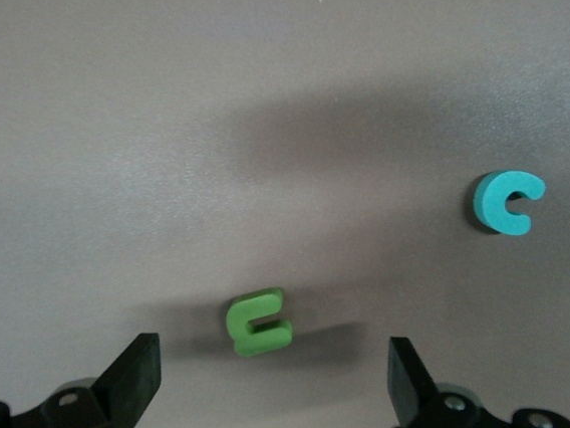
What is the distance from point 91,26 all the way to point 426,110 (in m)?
0.14

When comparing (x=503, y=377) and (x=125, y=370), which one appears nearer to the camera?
(x=125, y=370)

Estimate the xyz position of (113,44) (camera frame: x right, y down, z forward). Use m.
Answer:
(-0.067, -0.066, 0.153)

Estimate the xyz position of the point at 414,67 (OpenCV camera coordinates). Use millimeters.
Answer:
(50, -57, 147)

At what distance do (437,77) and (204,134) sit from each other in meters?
0.09

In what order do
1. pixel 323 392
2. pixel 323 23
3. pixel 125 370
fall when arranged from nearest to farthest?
pixel 125 370 → pixel 323 23 → pixel 323 392

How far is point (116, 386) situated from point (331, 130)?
11.5cm

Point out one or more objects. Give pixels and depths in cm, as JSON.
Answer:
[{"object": "green letter", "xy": [240, 321], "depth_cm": 16.1}]

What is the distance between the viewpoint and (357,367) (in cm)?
16.7

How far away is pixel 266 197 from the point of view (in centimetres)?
15.8

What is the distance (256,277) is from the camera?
0.16 metres

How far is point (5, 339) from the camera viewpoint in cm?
17.4

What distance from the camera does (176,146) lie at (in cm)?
15.7

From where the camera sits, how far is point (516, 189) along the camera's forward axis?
145 millimetres

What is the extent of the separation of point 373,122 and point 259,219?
60mm

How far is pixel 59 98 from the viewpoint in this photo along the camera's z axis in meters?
0.16

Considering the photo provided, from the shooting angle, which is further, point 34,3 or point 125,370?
point 34,3

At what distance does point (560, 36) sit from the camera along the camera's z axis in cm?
14.2
